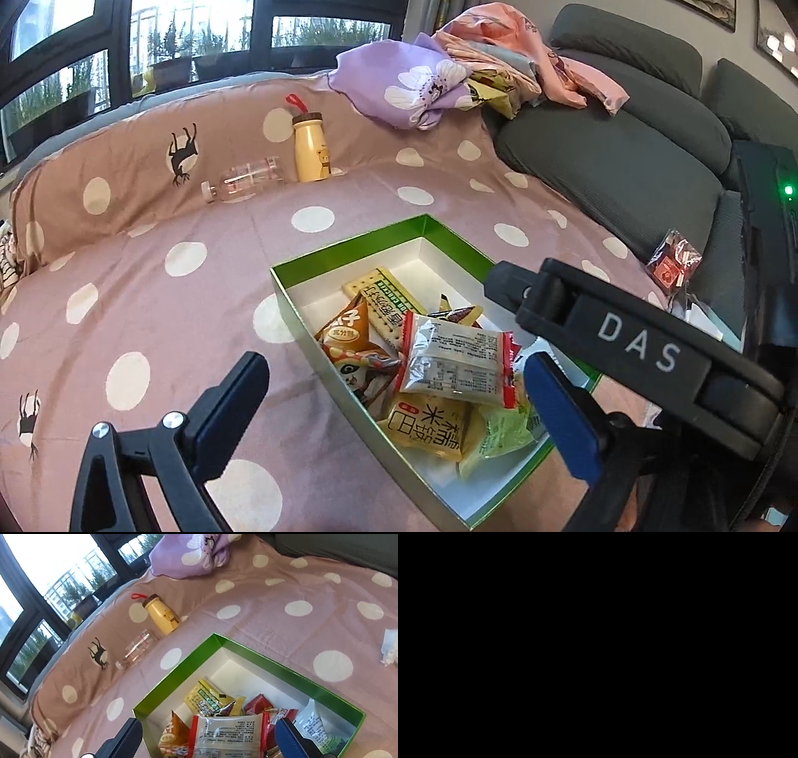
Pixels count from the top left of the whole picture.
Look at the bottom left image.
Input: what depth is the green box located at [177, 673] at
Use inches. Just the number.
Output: 12.5
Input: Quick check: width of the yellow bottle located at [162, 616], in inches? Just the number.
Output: 2.7
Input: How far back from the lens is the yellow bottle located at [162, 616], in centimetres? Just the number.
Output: 55.7
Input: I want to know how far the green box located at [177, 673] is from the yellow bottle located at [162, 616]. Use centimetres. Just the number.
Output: 31.0
